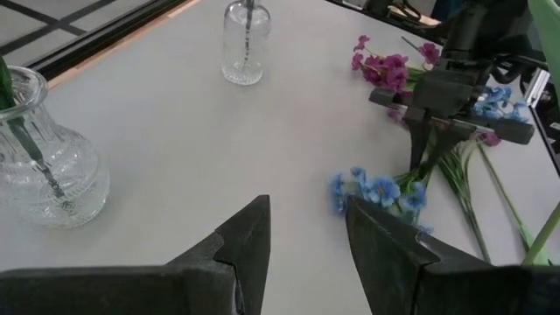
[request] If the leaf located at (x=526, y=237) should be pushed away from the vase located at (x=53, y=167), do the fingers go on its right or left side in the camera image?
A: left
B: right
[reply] A
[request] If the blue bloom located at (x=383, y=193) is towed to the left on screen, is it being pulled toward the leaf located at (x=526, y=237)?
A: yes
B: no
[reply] B
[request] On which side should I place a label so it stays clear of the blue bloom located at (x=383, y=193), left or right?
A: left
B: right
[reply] A
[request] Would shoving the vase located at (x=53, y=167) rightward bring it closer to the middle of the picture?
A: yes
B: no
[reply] A
